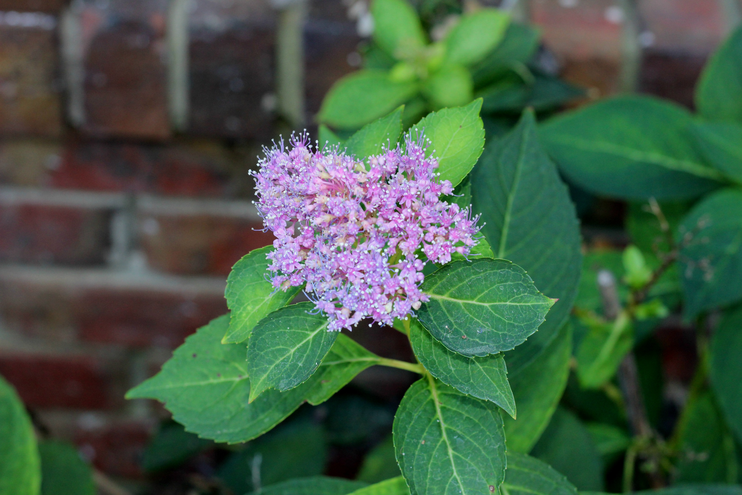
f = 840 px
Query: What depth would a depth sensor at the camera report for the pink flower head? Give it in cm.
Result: about 40.2 cm
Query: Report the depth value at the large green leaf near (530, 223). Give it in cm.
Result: about 51.6 cm
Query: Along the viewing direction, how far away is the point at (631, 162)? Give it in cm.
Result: about 68.9 cm
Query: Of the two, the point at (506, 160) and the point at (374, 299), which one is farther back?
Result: the point at (506, 160)
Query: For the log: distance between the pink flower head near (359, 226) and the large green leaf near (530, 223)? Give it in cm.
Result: about 15.4 cm
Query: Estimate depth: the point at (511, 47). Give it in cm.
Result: about 69.3 cm
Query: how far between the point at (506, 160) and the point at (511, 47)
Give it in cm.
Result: about 20.6 cm
